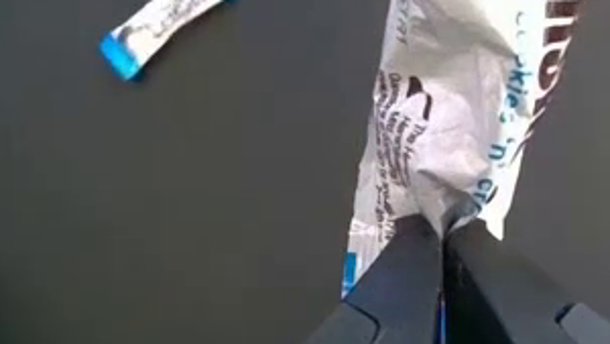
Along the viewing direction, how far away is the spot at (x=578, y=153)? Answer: About 40.7 cm.
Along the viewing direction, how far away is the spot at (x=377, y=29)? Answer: About 43.4 cm.
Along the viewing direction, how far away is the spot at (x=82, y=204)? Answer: About 43.0 cm.
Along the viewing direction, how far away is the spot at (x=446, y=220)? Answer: About 9.7 cm.
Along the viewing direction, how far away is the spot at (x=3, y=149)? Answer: About 44.0 cm.
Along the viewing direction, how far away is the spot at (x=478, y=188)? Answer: About 9.3 cm.
